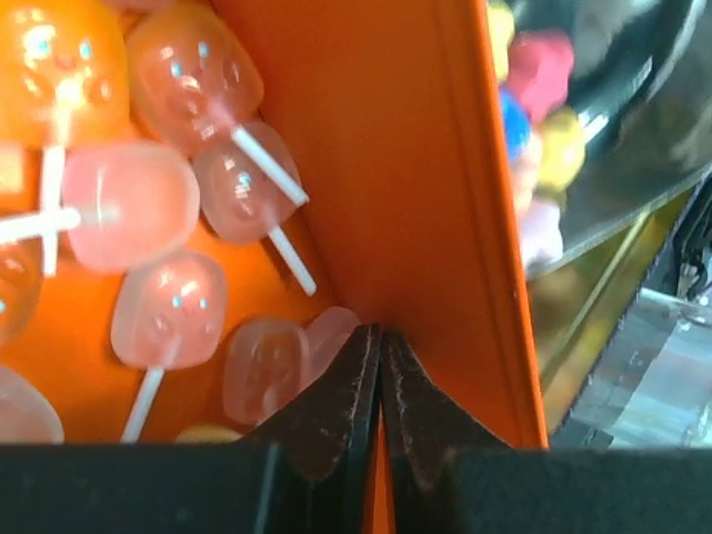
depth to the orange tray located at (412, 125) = 0.101 meters
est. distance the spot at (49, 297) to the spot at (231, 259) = 0.037 meters
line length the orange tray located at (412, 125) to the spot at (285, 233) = 0.048 meters
